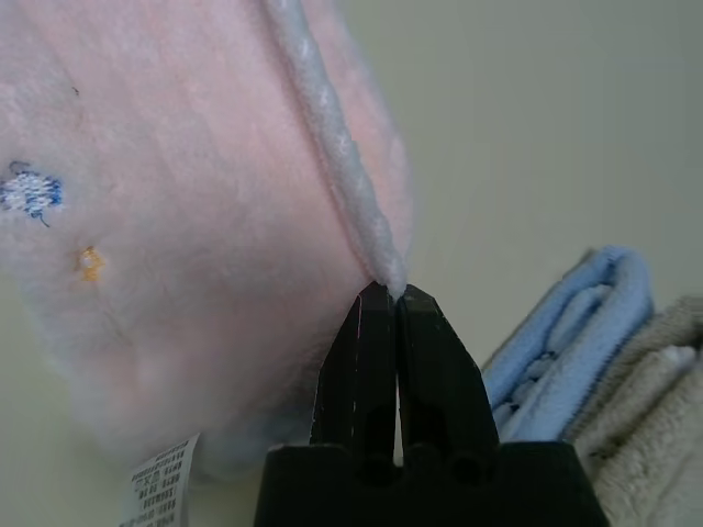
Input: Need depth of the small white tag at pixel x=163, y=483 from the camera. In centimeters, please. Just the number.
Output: 9.6
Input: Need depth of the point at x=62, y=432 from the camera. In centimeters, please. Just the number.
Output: 10.4
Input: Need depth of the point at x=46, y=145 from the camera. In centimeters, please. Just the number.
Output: 10.6
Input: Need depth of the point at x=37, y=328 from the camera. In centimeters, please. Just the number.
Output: 10.2
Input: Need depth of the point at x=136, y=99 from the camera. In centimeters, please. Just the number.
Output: 11.8
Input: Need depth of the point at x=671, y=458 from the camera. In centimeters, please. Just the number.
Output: 12.6
